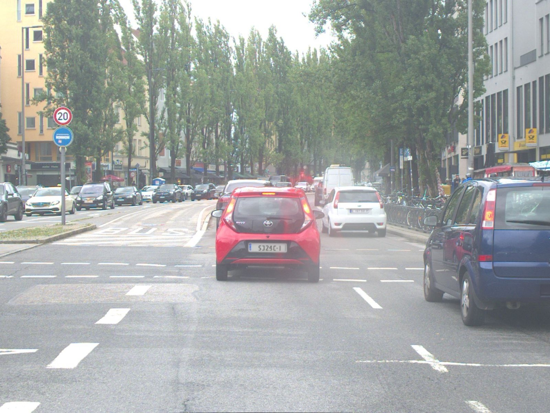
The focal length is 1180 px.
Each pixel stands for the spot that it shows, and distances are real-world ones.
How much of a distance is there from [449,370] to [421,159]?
6387 centimetres

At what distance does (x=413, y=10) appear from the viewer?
6442 centimetres

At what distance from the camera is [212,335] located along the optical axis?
11508mm

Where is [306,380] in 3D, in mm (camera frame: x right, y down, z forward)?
(242, 1331, 9096)

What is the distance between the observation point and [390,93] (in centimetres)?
6390

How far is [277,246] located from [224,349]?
6.98 metres

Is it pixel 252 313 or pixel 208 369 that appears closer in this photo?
pixel 208 369

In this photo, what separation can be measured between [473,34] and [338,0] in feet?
26.8

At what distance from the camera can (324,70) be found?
67181mm

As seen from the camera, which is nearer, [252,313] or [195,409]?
[195,409]

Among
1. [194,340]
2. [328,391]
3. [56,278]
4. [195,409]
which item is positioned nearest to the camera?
[195,409]

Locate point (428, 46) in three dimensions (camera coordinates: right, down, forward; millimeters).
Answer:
(7970, -8234, 61426)

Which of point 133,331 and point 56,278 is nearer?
point 133,331

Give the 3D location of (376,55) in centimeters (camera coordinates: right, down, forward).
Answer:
(575, -849, 6666)

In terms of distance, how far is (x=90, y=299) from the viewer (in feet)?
49.2

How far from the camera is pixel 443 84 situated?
205 feet

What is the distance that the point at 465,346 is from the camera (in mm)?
11115

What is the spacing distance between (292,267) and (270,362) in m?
7.69

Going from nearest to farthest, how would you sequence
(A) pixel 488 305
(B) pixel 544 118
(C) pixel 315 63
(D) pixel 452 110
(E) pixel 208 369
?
(E) pixel 208 369
(A) pixel 488 305
(D) pixel 452 110
(C) pixel 315 63
(B) pixel 544 118

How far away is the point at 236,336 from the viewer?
38.2ft

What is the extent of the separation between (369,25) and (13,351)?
58089 millimetres

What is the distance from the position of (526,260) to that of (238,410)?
475cm

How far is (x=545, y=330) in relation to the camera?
12.4 m
